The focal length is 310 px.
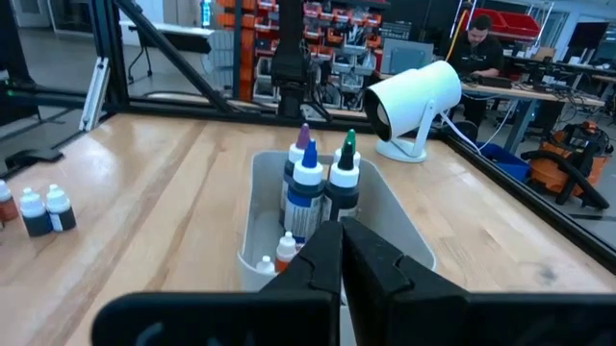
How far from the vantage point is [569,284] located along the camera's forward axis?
1.114 feet

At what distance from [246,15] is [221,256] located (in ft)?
7.710

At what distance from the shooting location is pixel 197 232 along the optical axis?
13.42 inches

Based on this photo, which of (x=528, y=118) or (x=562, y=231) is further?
(x=528, y=118)

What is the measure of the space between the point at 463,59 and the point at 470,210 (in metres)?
2.537

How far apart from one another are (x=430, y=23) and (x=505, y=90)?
1774 millimetres

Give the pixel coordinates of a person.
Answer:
(478, 43)

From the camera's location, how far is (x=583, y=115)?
3316mm

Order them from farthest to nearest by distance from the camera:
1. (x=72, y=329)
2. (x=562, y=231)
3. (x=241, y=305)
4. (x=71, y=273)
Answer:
(x=562, y=231) > (x=71, y=273) > (x=72, y=329) > (x=241, y=305)

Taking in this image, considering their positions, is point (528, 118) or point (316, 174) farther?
point (528, 118)

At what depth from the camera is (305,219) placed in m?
0.302

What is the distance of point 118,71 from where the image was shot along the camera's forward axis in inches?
24.14

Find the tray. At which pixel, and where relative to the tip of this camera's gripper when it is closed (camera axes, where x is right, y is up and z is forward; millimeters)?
[404,221], offset (72, -23, 164)

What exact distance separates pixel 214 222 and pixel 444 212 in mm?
313

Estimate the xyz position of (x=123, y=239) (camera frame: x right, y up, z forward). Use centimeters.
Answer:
(-19.0, -6.7, 31.6)

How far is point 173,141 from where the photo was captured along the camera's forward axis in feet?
1.797

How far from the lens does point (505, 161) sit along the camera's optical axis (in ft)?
8.451

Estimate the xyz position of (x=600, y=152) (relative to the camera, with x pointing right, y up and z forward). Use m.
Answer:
(2.183, 0.166, 2.333)

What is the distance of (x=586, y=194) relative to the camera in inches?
94.12
